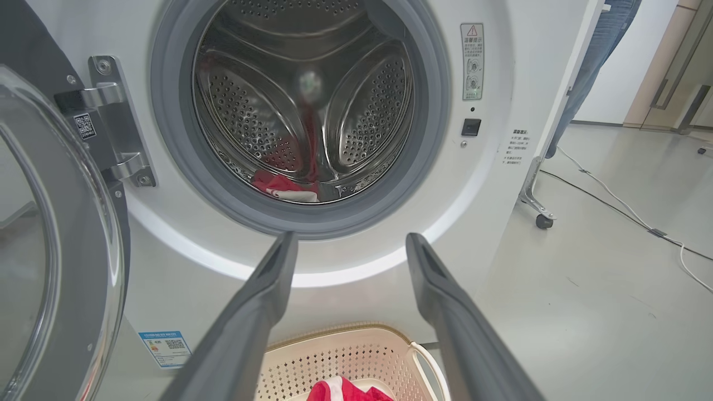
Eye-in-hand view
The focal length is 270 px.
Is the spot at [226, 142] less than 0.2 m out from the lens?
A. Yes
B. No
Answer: B
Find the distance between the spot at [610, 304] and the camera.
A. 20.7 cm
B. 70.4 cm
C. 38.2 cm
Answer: B
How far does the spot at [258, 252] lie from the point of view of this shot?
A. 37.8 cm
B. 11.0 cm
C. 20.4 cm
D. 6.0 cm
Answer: A
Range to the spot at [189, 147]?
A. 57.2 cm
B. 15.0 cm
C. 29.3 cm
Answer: C
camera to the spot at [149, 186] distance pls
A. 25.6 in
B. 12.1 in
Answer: B
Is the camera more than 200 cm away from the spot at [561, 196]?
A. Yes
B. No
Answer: B
